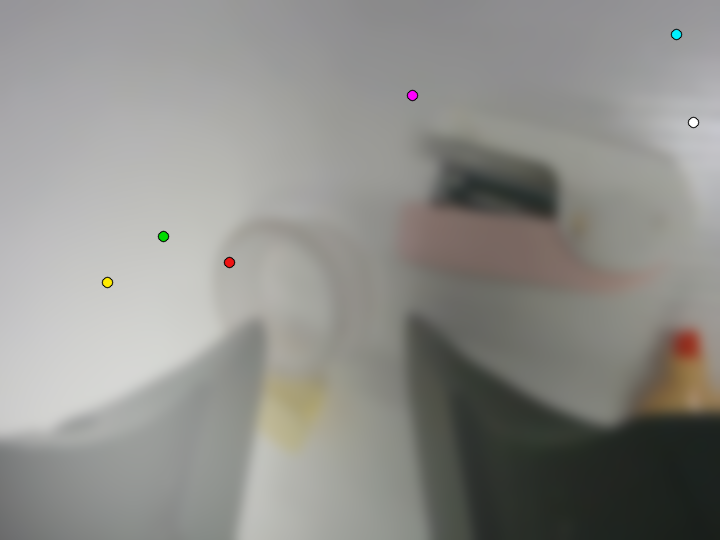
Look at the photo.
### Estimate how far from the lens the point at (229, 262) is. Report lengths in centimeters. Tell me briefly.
The depth is 17.8 centimetres.

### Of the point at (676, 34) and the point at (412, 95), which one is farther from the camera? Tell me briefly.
It would be the point at (412, 95).

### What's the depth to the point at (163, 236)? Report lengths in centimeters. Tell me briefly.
19.7 centimetres or so.

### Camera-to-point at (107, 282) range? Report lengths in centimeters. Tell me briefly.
Estimated at 21.5 centimetres.

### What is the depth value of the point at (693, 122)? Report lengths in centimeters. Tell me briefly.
That's 11.9 centimetres.

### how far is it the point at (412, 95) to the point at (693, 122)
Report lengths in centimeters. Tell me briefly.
Straight line: 7.3 centimetres.

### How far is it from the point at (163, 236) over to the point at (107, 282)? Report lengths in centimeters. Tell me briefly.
The distance is about 4.1 centimetres.

